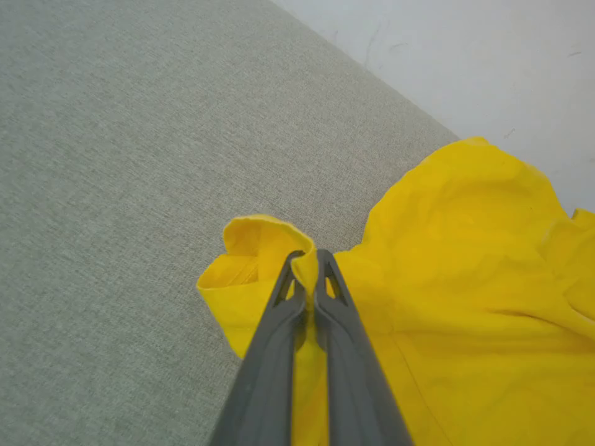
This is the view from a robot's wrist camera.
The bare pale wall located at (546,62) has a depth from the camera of 37.2 centimeters.
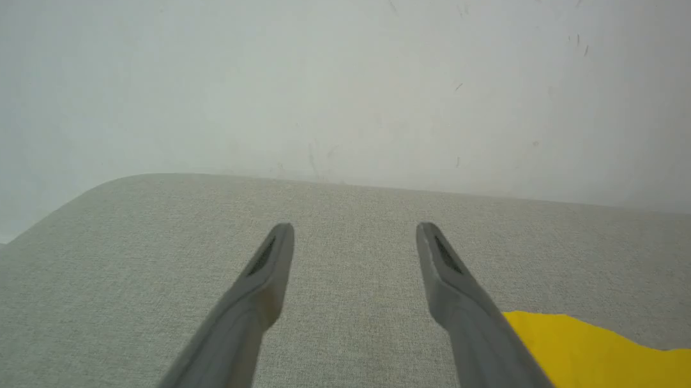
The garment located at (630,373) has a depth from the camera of 18.9 centimeters.
